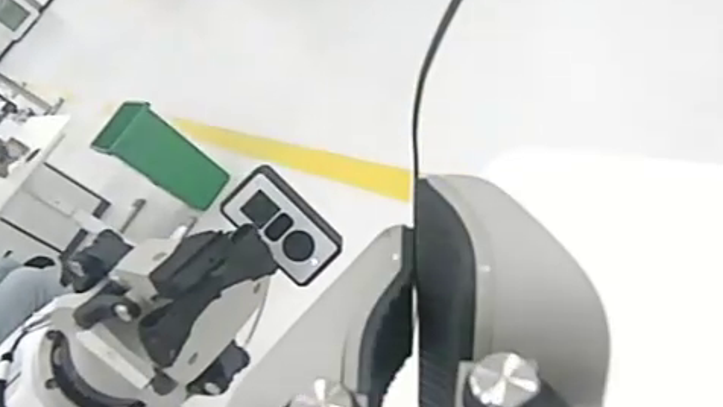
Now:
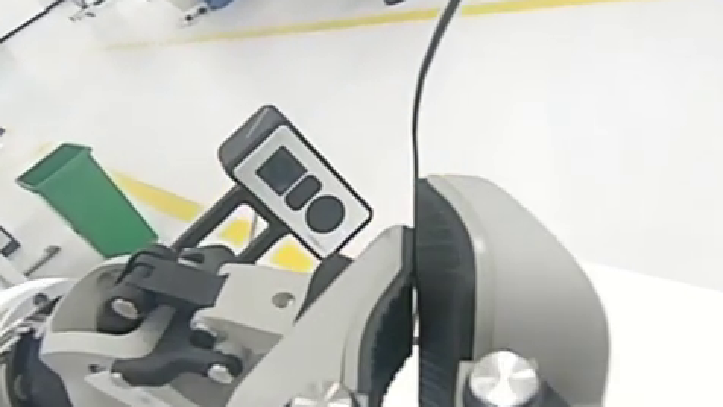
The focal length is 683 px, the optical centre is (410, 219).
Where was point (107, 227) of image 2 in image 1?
[181, 174]
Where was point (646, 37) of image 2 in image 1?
out of view
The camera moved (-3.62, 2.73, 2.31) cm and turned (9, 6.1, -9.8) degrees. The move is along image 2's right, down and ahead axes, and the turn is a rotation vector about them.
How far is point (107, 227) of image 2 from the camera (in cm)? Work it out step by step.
Match in image 1: (181, 174)
Lens distortion: small
Corrected for the turn = (181, 174) rotated by (-9, -6.1, 9.8) degrees = (100, 235)
Parallax in y = 235 - 227 = 8 px, too small to triangulate
Estimated depth ≈ 254.8 cm
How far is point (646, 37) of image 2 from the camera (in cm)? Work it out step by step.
Match in image 1: out of view, so can't triangulate
Estimated depth ≈ 216.4 cm
